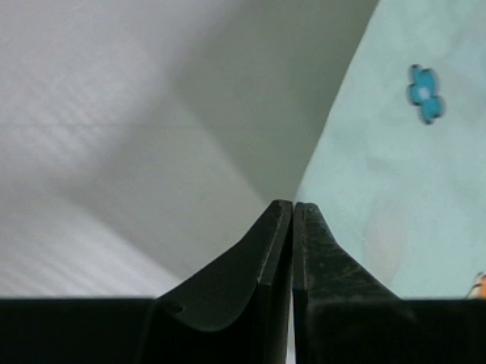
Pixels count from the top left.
Between pixel 209,217 and pixel 101,35, the more distant from the lens is pixel 209,217.
Between pixel 135,150 and pixel 275,59, the more distant from the lens is pixel 275,59.
Between pixel 265,127 and pixel 20,253, the more distant from the lens is pixel 265,127.
Along the camera's viewing axis, pixel 165,224 is 21.3 centimeters out.
